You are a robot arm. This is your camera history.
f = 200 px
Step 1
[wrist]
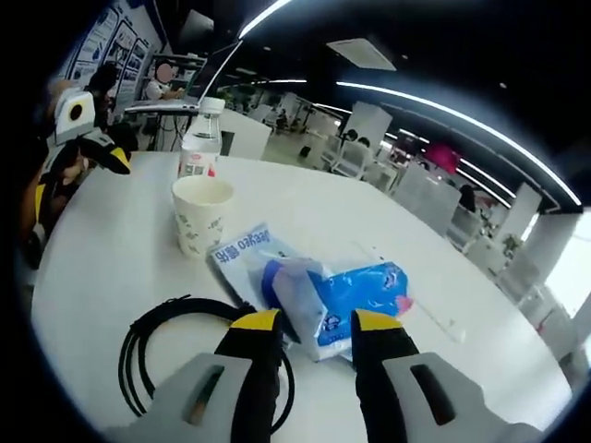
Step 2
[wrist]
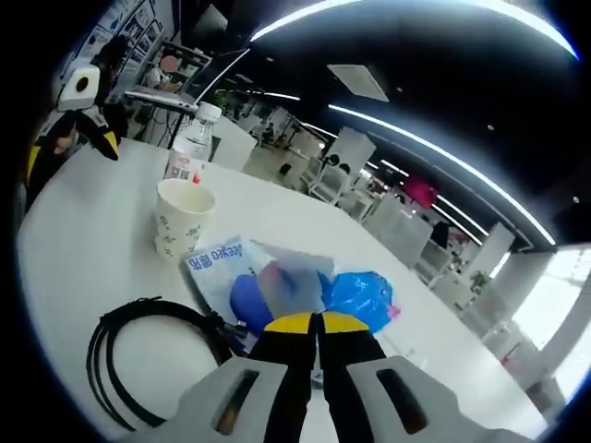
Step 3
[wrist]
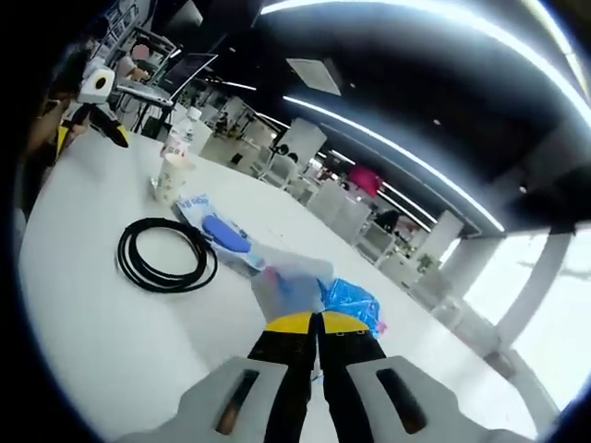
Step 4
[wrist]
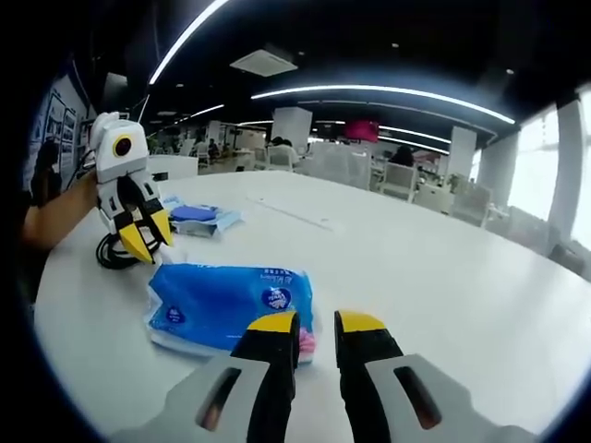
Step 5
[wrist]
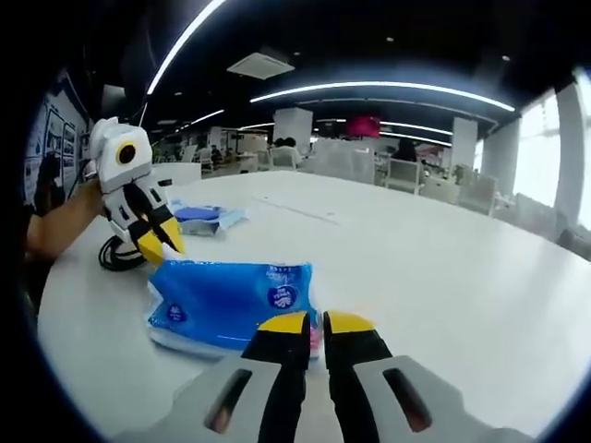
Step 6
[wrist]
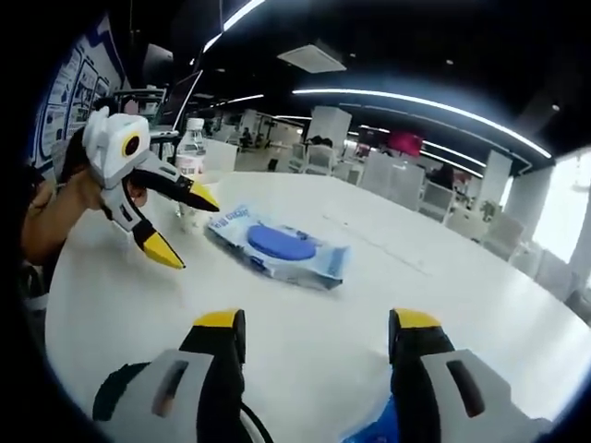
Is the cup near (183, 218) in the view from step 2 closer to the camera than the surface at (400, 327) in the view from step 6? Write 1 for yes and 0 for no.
0
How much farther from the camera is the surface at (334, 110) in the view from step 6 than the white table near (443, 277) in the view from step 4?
4.08 metres.
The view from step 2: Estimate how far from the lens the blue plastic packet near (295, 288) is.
About 0.14 metres.
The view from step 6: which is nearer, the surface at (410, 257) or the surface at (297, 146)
The surface at (410, 257).
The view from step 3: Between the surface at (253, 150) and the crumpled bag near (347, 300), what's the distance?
About 4.90 metres.
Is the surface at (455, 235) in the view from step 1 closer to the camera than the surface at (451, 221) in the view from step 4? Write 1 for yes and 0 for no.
0
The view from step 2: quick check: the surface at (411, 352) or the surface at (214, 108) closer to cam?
The surface at (214, 108).
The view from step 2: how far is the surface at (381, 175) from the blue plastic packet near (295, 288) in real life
About 3.85 metres.
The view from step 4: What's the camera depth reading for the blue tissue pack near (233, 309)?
About 0.12 metres.
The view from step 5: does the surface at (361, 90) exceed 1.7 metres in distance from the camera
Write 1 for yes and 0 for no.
1
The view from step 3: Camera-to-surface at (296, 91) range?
About 4.09 metres.
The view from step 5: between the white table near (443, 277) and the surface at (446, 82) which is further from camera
The surface at (446, 82).
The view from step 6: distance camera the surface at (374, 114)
About 4.46 metres.
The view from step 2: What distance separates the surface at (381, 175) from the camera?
About 3.61 metres.
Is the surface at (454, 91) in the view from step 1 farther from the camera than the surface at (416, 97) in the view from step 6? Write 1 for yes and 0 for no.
0
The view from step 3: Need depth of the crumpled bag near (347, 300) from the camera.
About 0.13 metres.
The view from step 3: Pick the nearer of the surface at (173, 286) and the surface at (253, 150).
The surface at (173, 286).
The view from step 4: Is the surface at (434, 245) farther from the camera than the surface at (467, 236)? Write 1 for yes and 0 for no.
0
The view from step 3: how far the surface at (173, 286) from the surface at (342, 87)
About 3.84 metres.
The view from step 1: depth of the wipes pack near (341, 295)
About 0.15 metres.
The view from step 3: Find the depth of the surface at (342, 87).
About 2.94 metres.
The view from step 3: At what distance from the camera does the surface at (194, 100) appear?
About 3.82 metres.
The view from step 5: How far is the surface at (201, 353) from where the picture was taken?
About 0.11 metres.
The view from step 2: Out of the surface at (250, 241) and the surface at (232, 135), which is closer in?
The surface at (250, 241).
